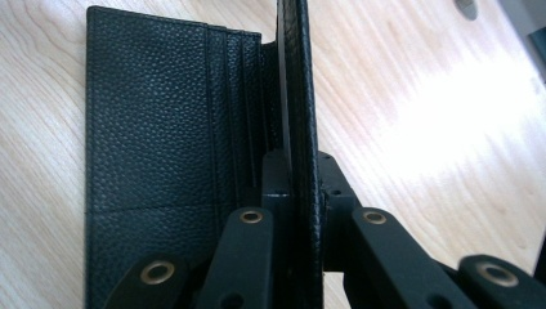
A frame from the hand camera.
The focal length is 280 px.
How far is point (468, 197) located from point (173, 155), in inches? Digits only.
10.1
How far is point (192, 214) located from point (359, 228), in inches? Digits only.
2.6
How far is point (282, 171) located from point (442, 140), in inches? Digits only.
8.4
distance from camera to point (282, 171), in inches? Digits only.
3.7
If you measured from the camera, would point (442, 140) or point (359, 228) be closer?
point (359, 228)
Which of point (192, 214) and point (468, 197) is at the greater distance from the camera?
point (468, 197)
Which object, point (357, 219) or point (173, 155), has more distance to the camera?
point (173, 155)
